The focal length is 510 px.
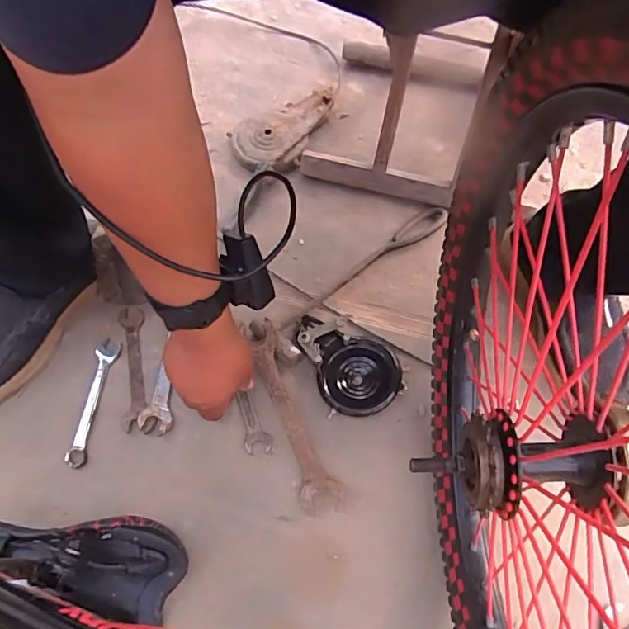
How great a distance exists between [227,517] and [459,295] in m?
0.340

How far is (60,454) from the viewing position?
585 millimetres

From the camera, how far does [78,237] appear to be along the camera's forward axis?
0.549m

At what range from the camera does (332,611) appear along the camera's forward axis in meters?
0.488

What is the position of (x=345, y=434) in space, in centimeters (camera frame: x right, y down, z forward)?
(3.6, 13.9, 57.0)

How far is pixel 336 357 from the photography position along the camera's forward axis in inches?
23.73

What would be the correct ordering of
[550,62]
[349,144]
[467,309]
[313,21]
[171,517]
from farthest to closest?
[313,21] → [349,144] → [171,517] → [467,309] → [550,62]

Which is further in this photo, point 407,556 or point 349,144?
point 349,144

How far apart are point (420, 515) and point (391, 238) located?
35.3cm

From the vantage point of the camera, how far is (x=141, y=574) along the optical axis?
48.2 cm

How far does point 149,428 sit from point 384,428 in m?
0.266

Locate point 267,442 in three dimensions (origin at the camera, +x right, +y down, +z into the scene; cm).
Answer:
(-5.2, 14.7, 57.2)

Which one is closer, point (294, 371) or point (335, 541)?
point (335, 541)

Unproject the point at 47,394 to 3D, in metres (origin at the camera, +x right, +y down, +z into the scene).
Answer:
(-0.315, 0.097, 0.617)

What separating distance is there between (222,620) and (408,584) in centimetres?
19.2

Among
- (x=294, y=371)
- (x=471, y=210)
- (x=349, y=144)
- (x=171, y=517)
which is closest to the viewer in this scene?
(x=471, y=210)

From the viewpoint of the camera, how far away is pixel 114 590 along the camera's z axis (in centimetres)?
49.0

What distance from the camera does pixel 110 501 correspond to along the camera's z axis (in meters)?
0.553

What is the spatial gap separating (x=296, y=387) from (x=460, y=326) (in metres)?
0.211

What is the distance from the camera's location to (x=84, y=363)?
0.634 m

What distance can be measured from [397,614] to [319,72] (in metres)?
0.760

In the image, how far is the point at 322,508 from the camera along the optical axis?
535mm
